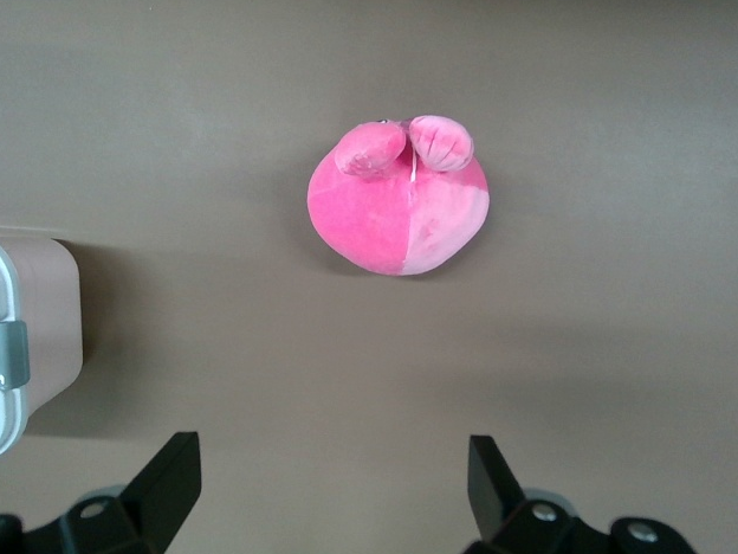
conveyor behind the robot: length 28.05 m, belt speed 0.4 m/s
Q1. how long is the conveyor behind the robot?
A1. The conveyor is 28.05 m long.

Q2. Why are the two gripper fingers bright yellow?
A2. They aren't yellow, the gripper fingers are black.

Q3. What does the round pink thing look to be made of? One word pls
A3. Fabric

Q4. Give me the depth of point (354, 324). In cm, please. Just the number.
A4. 57

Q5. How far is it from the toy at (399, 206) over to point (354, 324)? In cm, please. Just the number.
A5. 21

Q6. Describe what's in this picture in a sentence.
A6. A round pink plush toy sits on a plain grey surface, with part of a pale container with a blue-grey clasp at the left edge and two black gripper fingers at the bottom.

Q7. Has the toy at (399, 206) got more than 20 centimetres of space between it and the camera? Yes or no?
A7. yes

